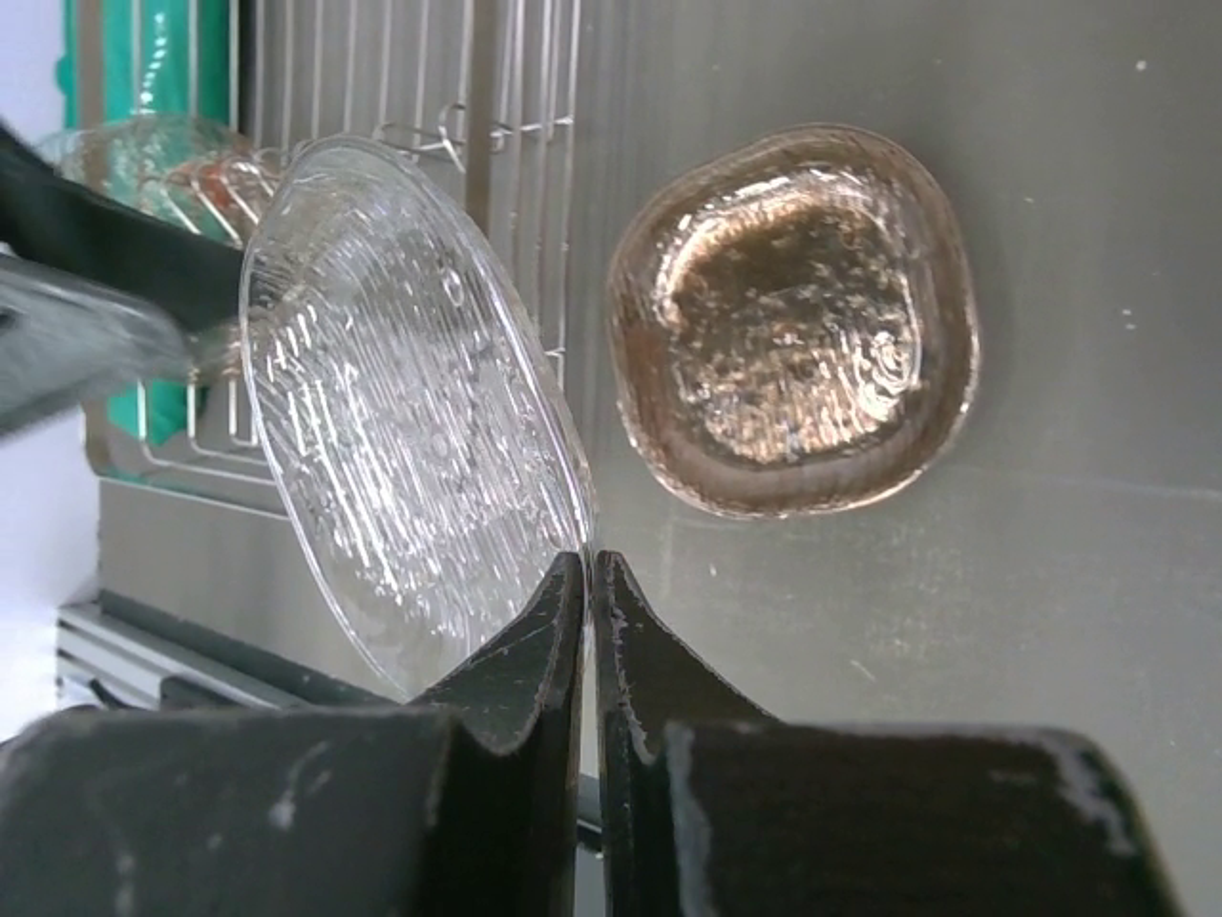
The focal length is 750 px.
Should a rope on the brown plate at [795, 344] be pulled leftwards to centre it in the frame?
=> yes
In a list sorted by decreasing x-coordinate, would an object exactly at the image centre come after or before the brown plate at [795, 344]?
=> after
